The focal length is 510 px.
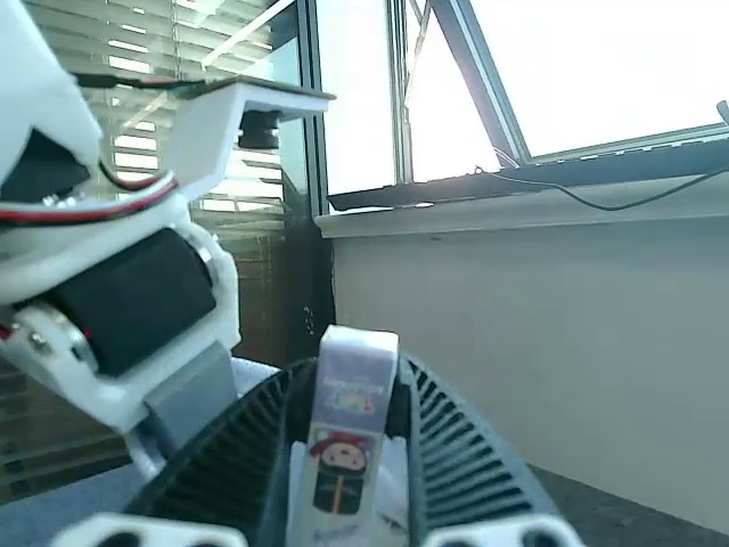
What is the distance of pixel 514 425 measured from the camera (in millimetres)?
528

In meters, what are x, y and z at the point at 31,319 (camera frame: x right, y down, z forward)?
(-0.070, 0.009, 0.103)

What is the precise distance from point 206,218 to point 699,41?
67.5cm

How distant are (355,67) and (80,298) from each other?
708 millimetres

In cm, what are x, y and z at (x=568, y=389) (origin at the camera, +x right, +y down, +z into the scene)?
(17.7, 10.7, 47.8)

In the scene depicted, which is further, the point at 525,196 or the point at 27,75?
the point at 525,196

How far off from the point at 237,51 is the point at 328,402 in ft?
2.249

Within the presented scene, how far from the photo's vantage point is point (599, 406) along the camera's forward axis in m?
0.457

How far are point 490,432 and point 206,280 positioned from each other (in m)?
0.077

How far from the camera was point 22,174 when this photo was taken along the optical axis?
11.6 centimetres

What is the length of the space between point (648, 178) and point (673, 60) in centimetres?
43.4

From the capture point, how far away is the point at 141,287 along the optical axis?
4.57 inches

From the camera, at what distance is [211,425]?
0.320 ft

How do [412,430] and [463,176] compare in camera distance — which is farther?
[463,176]

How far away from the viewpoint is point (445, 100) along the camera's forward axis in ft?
2.816

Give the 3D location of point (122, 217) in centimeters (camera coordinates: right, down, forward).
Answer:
(-5.7, -1.3, 11.5)

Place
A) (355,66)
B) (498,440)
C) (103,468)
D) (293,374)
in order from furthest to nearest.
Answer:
(355,66)
(103,468)
(293,374)
(498,440)

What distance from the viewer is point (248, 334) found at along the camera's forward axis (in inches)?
26.80

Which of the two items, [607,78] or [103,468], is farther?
[607,78]

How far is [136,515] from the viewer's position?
7.5cm

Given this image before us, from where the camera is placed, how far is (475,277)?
539mm

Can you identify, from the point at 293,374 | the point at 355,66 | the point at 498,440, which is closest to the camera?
the point at 498,440

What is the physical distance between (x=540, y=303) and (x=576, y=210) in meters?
0.107
